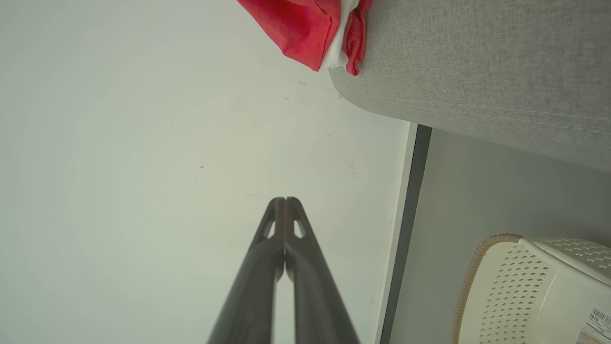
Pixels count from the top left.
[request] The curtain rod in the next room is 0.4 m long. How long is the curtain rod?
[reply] 0.4 m
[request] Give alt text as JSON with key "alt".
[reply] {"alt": "Sideways gripper view of a pale wall, a grey upholstered piece with red and white fabric, and a cream perforated basket"}
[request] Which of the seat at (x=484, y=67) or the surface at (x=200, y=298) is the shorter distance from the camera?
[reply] seat at (x=484, y=67)
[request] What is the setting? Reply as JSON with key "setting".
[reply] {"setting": "indoors, beside a plain pale wall"}
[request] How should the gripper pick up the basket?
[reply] Grip it by its rim and lift it gently so it stays level.
